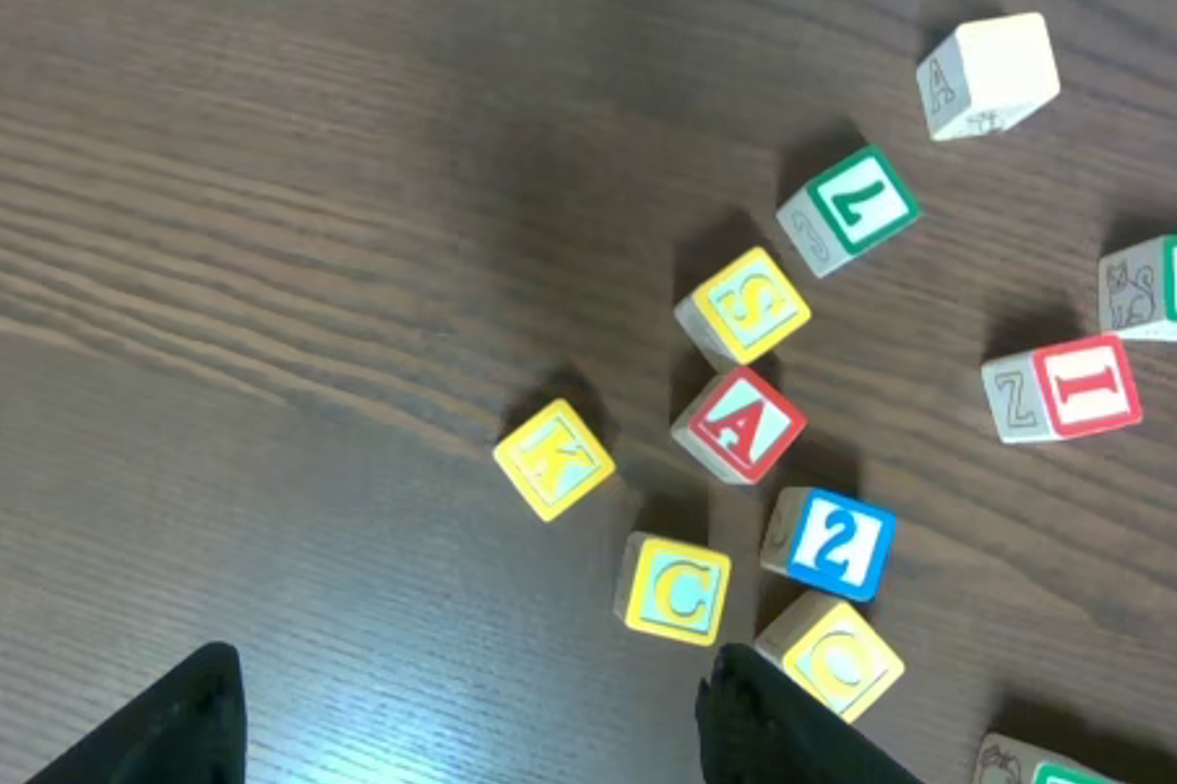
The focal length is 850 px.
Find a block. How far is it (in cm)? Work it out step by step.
Location: (553, 459)
Opposite edges: (524, 422), (582, 496)
Size in pixels = sqrt((582 - 524)^2 + (496 - 422)^2) = 94 px
Real size: about 3.1 cm
Depth = focal length * real size / size in pixels = 850 * 3.1 / 94 = 28.0 cm
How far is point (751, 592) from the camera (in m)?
0.30
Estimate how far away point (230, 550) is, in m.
0.31
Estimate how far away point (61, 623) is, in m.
0.31
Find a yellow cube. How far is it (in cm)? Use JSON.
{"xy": [818, 642], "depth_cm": 27.1}
